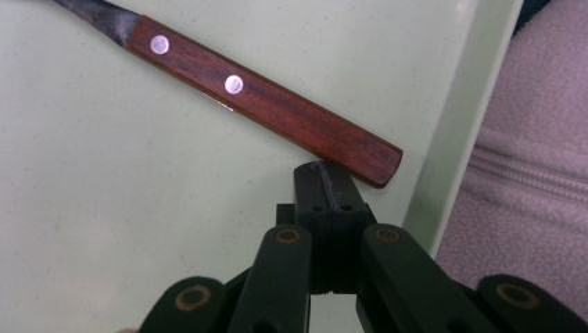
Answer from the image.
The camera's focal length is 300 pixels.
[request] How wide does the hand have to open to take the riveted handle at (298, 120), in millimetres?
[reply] 15 mm
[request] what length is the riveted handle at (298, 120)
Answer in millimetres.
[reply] 103 mm
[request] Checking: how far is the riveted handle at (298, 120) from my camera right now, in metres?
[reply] 0.106 m
